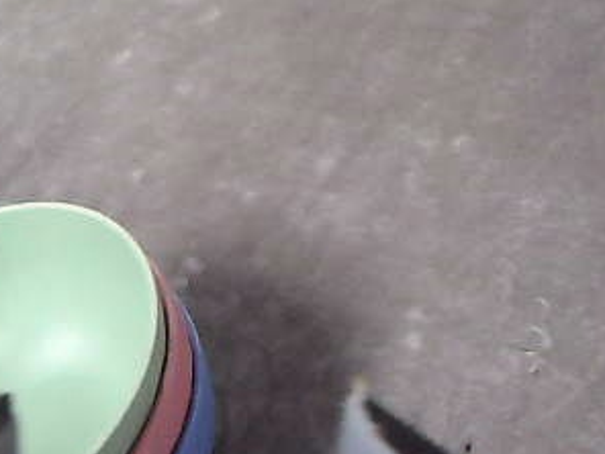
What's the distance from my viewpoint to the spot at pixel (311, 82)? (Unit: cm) 54.2 centimeters
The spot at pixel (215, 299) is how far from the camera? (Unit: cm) 46.2 centimeters
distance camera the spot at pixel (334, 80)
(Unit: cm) 53.8 centimeters
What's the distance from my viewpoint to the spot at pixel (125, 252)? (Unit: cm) 35.6 centimeters
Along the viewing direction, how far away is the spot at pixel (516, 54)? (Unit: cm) 51.0 centimeters
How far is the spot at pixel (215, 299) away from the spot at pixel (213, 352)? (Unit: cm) 3.1 centimeters
